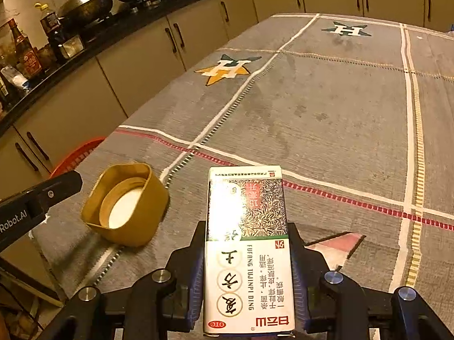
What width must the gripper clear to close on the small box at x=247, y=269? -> The small box at x=247, y=269: about 3 cm.
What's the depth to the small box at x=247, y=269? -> About 9 cm from the camera.
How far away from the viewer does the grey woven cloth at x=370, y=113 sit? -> Roughly 24 cm.
